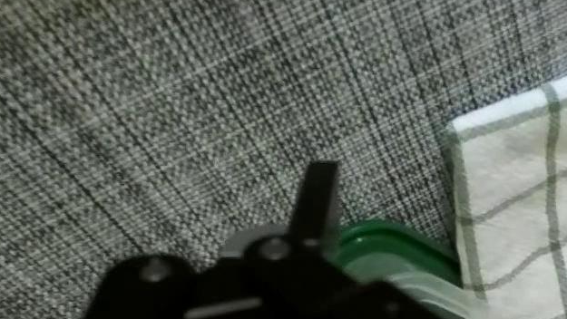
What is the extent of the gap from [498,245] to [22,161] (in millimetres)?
170

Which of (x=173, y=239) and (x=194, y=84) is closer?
(x=194, y=84)

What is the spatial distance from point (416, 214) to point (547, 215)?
0.055 metres

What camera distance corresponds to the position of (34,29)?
0.183 metres

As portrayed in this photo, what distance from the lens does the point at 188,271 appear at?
0.114 metres

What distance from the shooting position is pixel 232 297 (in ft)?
0.380

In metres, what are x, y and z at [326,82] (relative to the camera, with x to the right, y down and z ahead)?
(0.014, -0.025, 0.214)

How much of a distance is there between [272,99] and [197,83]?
0.079 feet

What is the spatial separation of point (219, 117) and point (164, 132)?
1.7 centimetres

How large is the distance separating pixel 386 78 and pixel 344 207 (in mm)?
55

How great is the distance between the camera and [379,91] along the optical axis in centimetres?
22.1

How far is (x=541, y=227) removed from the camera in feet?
0.862

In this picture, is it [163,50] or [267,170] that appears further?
[267,170]

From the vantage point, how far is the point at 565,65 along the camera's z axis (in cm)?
23.4

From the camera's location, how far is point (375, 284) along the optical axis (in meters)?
0.099

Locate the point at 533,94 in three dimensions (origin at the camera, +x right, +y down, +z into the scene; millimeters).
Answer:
(90, -23, 228)

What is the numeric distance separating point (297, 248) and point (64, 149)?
111 millimetres

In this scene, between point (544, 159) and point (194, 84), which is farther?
point (544, 159)

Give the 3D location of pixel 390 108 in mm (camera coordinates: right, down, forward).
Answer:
(37, -18, 226)

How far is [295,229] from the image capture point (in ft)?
0.420

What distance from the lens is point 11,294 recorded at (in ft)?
0.769
